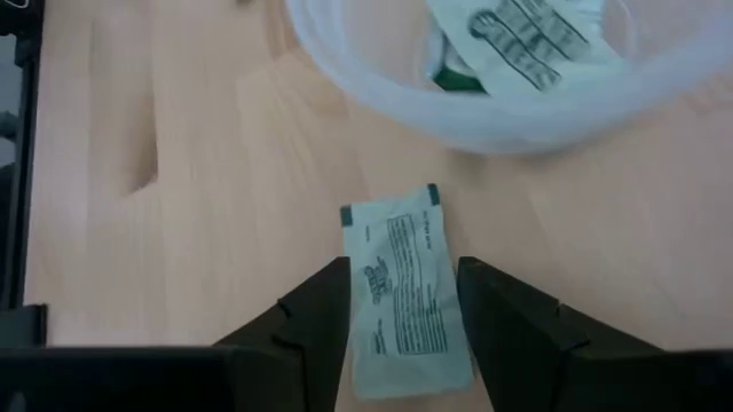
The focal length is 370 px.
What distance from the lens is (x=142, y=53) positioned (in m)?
0.17

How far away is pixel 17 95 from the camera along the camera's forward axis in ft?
0.67

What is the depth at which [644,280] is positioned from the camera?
3.47 inches

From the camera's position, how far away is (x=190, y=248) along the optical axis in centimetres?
14.1

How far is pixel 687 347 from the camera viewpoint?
83 millimetres

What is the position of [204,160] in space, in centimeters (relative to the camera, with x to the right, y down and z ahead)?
(-6.6, -1.9, 14.7)

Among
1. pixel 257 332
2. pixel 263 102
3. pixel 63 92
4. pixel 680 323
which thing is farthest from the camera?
pixel 63 92

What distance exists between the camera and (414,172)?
0.12m

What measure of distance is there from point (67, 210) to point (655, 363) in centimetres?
21.8

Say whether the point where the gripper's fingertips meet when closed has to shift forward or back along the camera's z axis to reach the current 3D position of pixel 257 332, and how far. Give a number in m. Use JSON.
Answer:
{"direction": "back", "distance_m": 0.047}

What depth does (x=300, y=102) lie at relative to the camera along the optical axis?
13.6 cm

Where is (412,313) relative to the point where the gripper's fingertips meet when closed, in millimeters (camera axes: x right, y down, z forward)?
(2, 11, -4)

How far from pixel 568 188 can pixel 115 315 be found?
17.0 cm

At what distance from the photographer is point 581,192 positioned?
9.7cm

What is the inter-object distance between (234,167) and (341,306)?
0.267ft

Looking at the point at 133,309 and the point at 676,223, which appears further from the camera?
the point at 133,309

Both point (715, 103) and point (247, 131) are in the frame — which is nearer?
point (715, 103)

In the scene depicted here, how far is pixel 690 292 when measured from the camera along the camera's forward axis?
0.278 feet

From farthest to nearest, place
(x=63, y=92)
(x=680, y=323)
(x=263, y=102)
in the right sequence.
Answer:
1. (x=63, y=92)
2. (x=263, y=102)
3. (x=680, y=323)

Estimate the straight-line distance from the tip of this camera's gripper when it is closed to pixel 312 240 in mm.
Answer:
33

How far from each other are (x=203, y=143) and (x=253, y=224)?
0.04 metres

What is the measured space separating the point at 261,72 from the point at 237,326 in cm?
9.7

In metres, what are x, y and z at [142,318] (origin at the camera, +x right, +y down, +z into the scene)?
(-0.088, 0.043, 0.142)

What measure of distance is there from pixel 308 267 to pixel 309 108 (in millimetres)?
57

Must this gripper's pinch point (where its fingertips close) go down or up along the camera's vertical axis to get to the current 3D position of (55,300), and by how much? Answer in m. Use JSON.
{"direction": "down", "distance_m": 0.022}

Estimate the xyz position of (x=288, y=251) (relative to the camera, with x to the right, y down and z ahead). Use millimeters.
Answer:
(-27, 14, 126)

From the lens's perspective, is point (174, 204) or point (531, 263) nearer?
point (531, 263)
